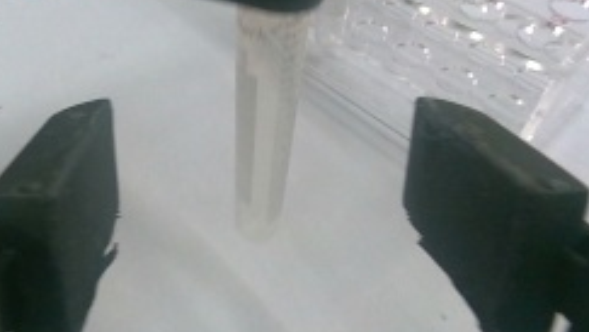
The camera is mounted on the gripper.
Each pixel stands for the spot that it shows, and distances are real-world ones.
How far is the point at (x=340, y=71) away from the point at (x=103, y=47)? A rough figure will do.
=> 14 centimetres.
Tell me the distance between the camera and the point at (x=318, y=44). A rough figure will do.
=> 28 centimetres.
How far does the camera sit from the point at (x=250, y=236)? A rough figure will do.
=> 22 centimetres.
Please give distance of the point at (x=318, y=44) from the point at (x=505, y=10). A rough figure will do.
=> 9 centimetres.
Figure out whether the point at (x=262, y=192) or the point at (x=505, y=10) is nearer the camera.
=> The point at (x=262, y=192).
I'm checking: the point at (x=103, y=47) further than 20 centimetres from the camera? (Y/N)
=> Y.
Depth reading at the point at (x=340, y=71)? A rough figure will do.
=> 28 centimetres.
How far into the scene is the point at (x=524, y=71), counting from the camera? A rough figure will do.
=> 20 centimetres.
